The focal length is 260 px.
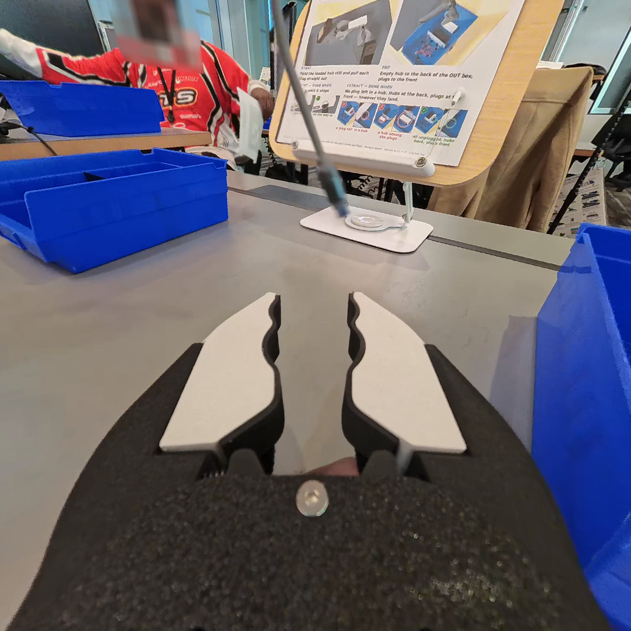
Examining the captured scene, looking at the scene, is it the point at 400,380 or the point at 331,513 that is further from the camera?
the point at 400,380

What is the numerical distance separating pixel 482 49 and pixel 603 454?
1.385 feet

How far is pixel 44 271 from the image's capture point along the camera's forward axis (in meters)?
0.346

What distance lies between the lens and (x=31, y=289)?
1.027 feet

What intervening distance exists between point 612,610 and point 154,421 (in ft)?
0.524

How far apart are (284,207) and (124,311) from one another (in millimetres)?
411

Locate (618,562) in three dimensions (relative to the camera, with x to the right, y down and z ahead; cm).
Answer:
(10.0, 8.1, 8.7)

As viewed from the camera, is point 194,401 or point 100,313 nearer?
point 194,401

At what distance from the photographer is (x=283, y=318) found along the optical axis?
0.939 ft

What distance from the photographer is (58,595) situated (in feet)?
0.135

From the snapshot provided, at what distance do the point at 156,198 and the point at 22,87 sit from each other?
621mm

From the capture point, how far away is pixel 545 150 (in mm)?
1283

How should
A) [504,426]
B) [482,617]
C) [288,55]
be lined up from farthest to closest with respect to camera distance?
[288,55]
[504,426]
[482,617]

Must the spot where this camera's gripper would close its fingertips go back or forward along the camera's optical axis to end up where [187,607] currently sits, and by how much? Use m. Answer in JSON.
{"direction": "back", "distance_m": 0.106}

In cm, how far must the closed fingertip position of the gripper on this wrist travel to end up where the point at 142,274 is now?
30.9

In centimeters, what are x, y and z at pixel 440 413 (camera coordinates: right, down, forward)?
(3.3, 2.6, 6.9)

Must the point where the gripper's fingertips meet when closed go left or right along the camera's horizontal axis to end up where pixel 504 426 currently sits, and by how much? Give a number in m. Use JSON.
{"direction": "right", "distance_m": 0.048}

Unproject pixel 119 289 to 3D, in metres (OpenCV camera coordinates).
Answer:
(-0.235, -0.031, 0.318)

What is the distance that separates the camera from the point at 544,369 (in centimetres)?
21.3

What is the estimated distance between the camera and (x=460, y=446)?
6.2 centimetres

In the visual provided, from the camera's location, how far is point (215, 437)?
0.063 meters

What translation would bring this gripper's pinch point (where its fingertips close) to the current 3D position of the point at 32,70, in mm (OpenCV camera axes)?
(-1031, -883, 821)

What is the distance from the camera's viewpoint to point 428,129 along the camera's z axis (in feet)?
1.099

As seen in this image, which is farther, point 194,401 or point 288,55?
point 288,55

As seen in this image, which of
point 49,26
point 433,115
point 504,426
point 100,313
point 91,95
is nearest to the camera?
point 504,426

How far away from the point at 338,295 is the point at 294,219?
28.0cm

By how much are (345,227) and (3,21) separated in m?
4.110
